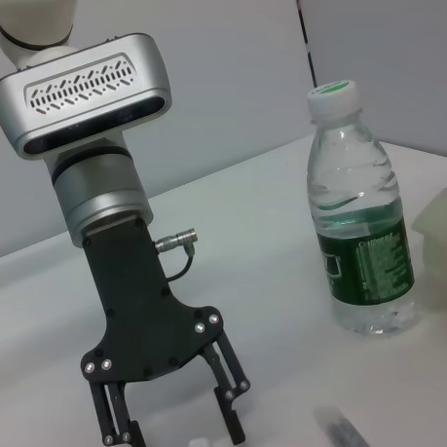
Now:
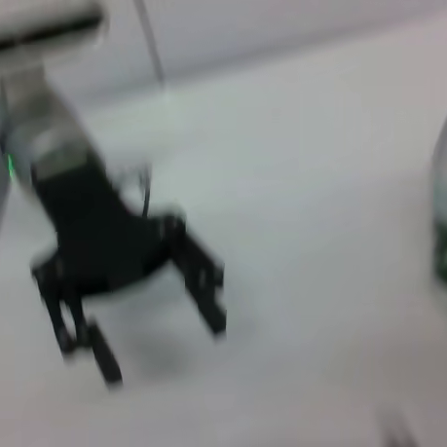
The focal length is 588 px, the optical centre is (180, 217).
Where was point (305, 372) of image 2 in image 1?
[247, 400]
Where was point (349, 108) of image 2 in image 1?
[243, 219]
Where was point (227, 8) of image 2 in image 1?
hidden
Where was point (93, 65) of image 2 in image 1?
[12, 228]
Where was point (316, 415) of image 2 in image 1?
[263, 428]
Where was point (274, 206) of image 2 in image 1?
[195, 294]
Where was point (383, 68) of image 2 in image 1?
[264, 190]
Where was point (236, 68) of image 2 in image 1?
hidden
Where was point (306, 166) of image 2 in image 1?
[216, 261]
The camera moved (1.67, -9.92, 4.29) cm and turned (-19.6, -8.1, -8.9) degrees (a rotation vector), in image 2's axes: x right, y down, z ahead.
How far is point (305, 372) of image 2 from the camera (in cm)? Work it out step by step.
Match in image 1: (247, 400)
Lens distortion: small
Without the rotation = (247, 400) rotated by (19.6, 8.1, 8.9) degrees = (315, 210)
Disparity in y = 210 − 372 = -162 px
Pixels from centre = 210 − 217 = -7 px
Depth = (focal length × move down − pixels from centre × move ahead) ÷ disparity = (588 × (-9.92) − (-7) × 4.29) ÷ (-162) = (-5832.96 − (-30.03)) ÷ (-162) = -5802.93 ÷ (-162) = 35.8 cm
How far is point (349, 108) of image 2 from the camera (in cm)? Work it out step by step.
Match in image 1: (243, 219)
Lens distortion: small
Without the rotation = (243, 219) rotated by (19.6, 8.1, 8.9) degrees = (351, 25)
Disparity in y = 25 − 108 = -83 px
Pixels from centre = 25 − 217 = -192 px
Depth = (focal length × move down − pixels from centre × move ahead) ÷ disparity = (588 × (-9.92) − (-192) × 4.29) ÷ (-83) = (-5832.96 − (-823.68)) ÷ (-83) = -5009.28 ÷ (-83) = 60.4 cm
